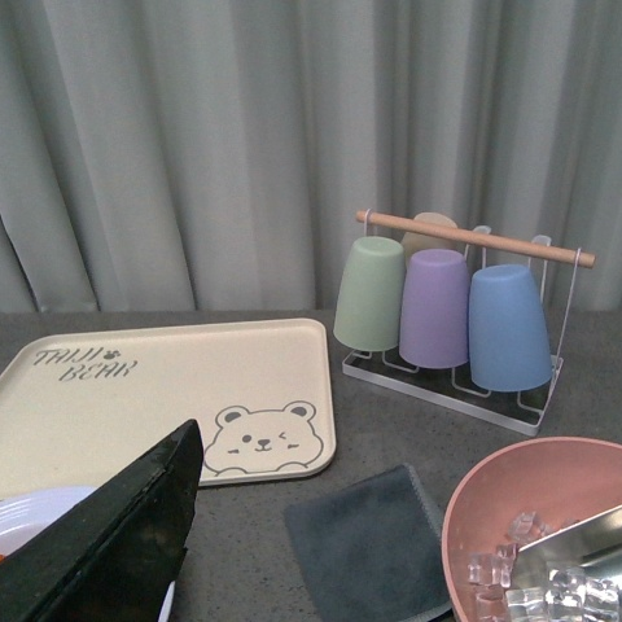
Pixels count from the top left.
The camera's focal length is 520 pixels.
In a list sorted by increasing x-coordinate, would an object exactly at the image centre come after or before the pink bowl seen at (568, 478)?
before
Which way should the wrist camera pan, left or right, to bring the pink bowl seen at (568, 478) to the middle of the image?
right
